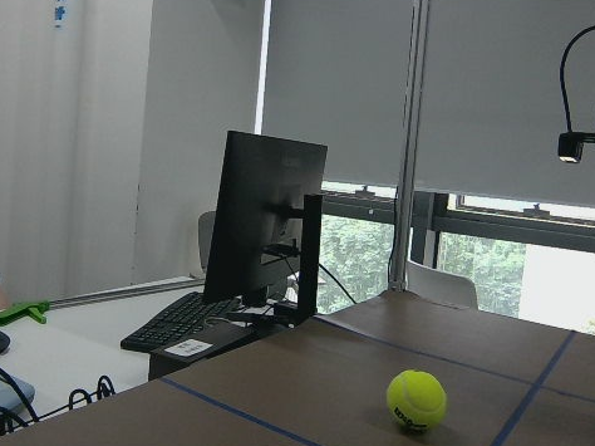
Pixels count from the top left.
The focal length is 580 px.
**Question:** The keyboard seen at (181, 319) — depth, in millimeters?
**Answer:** About 1342 millimeters.

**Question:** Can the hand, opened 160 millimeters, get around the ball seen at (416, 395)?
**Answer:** Yes.

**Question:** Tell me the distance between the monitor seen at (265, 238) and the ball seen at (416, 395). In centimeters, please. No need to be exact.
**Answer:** About 58 centimeters.

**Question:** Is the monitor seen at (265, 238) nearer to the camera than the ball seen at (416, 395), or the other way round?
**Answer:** The ball.

